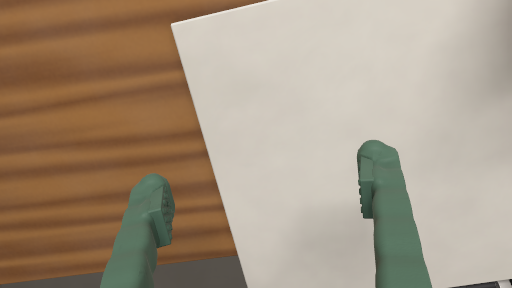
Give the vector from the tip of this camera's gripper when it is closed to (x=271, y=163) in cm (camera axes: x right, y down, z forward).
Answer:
(0.7, -0.4, 5.4)

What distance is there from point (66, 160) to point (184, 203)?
8.9 centimetres

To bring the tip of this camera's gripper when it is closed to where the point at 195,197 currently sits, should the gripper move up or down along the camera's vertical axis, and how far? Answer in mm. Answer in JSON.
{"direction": "down", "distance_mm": 22}

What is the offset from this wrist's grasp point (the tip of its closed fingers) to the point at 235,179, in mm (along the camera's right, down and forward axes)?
(-18, 7, 59)

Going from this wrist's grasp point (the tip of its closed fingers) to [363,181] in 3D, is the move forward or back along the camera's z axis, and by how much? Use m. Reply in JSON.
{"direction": "back", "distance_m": 0.043}

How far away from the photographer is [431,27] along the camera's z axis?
192 mm

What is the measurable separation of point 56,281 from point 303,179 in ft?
4.55

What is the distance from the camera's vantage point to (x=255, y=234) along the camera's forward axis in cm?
24.8

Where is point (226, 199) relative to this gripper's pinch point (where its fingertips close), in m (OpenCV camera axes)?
(-0.025, 0.023, 0.065)

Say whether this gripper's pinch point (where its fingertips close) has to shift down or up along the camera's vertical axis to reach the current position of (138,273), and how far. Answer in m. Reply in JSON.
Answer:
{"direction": "down", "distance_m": 0.022}

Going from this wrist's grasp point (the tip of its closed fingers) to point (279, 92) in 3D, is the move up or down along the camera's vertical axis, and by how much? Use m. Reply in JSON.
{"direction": "up", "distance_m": 0.051}

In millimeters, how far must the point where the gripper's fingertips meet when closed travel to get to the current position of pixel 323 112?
68

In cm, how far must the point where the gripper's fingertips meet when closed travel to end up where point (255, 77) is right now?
6.8

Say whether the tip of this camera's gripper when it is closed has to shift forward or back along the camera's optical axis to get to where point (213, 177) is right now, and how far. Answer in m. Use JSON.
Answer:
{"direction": "forward", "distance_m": 0.063}

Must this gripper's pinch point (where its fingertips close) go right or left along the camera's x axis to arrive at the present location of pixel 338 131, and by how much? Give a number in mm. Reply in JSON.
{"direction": "right", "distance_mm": 51}

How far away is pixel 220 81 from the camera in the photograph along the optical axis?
0.21 meters

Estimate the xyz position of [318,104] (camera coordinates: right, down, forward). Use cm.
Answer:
(4.0, -2.6, 21.0)

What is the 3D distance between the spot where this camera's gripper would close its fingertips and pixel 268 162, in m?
0.05

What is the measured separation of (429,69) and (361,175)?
0.11 m

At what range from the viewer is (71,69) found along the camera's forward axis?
20.9 cm
